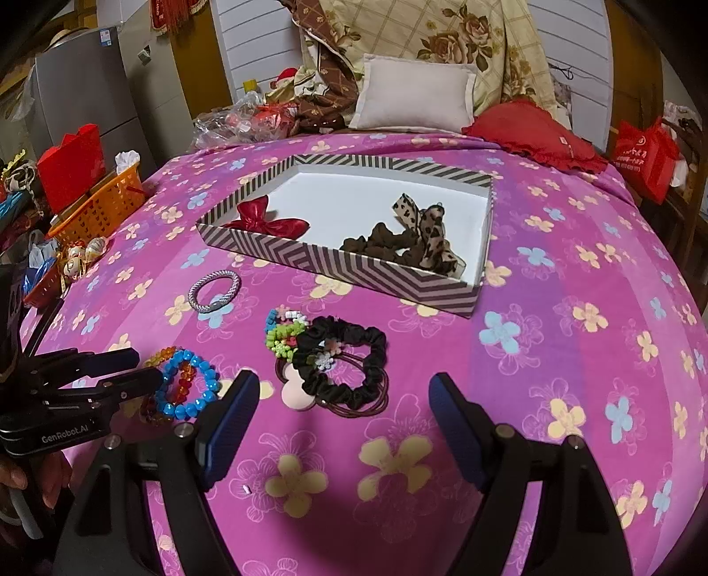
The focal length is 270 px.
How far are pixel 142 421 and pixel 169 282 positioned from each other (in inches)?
7.03

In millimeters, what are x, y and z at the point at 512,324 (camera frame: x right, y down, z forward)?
(137, 18, 186)

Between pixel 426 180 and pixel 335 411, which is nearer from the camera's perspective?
pixel 335 411

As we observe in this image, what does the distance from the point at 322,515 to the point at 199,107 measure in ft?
5.58

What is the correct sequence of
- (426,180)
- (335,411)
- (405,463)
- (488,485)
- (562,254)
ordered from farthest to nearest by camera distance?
1. (426,180)
2. (562,254)
3. (335,411)
4. (405,463)
5. (488,485)

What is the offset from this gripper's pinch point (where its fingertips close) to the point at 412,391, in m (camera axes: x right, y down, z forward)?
(0.045, 0.022, 0.037)

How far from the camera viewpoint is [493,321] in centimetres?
19.1

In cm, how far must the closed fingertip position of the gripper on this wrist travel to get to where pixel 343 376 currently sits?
5.4

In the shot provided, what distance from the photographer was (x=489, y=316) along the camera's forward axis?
0.642 feet

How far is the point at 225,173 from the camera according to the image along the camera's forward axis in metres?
0.54

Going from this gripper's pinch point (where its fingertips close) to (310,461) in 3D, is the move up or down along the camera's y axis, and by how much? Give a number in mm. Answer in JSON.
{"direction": "down", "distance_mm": 60}

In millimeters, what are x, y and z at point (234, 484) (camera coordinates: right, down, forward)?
(-69, 116, 135)

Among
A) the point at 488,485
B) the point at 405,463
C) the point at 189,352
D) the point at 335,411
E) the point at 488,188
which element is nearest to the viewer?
the point at 488,485

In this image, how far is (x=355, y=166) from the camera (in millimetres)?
384

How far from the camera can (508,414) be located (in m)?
0.14

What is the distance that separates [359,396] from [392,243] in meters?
0.14

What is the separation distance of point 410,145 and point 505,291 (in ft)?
1.28

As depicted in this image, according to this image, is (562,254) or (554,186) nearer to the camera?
(562,254)

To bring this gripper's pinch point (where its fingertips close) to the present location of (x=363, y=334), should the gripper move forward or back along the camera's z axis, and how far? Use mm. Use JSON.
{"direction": "forward", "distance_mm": 58}

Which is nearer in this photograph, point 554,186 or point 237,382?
point 237,382

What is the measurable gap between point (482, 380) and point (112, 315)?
41.9 cm

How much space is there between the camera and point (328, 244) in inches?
11.11

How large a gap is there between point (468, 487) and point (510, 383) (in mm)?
77

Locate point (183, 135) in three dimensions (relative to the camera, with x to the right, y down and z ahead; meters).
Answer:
(-0.975, -1.036, 1.226)

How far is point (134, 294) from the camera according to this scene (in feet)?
0.94

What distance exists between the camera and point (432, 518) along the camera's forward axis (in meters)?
0.11

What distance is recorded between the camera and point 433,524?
0.11 m
